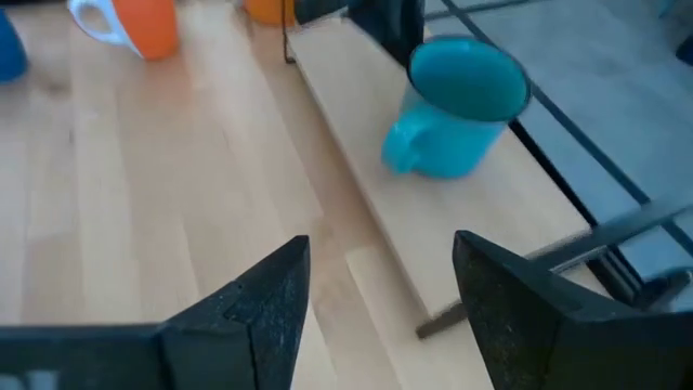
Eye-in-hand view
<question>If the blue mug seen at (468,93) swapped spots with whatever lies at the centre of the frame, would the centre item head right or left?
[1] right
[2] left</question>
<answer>[1] right</answer>
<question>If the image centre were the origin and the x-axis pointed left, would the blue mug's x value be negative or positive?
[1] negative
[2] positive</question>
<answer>[1] negative</answer>
